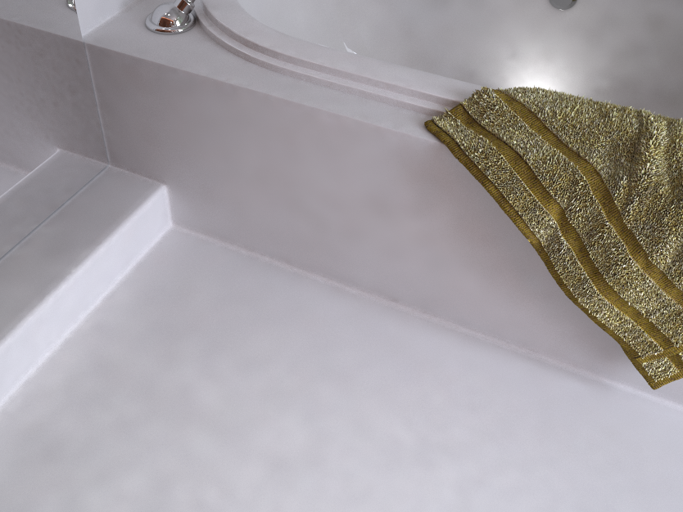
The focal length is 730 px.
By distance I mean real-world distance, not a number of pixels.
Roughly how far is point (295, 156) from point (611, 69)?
0.99 meters

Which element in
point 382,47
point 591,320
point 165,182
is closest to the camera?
point 591,320

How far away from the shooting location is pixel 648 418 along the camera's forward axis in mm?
1470

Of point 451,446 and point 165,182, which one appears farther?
point 165,182

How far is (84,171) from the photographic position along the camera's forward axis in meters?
1.68

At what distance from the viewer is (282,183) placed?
156 centimetres

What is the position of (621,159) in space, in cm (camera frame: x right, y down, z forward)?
(48, -17, 127)

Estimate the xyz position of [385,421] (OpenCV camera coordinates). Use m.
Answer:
(0.09, 0.33, 1.43)

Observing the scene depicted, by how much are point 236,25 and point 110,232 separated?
53 centimetres

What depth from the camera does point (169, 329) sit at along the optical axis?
1562 millimetres

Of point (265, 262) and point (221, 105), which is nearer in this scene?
point (221, 105)

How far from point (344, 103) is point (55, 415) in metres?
0.83

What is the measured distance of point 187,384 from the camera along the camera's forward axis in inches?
57.4

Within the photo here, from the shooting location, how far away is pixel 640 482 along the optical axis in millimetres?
1363

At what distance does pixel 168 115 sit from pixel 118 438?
0.69 meters

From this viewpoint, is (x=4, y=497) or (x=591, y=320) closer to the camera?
(x=4, y=497)

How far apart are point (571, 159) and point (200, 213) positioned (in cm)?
87

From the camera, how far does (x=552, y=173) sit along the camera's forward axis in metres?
1.26

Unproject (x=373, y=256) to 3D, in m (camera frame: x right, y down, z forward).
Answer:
(0.07, 0.00, 1.59)

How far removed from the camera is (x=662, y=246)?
1.24 meters

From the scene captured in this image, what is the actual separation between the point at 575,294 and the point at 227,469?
2.34 feet

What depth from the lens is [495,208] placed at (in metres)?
1.38

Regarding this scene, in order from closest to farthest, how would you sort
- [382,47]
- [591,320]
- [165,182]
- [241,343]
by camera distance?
[591,320] → [241,343] → [165,182] → [382,47]
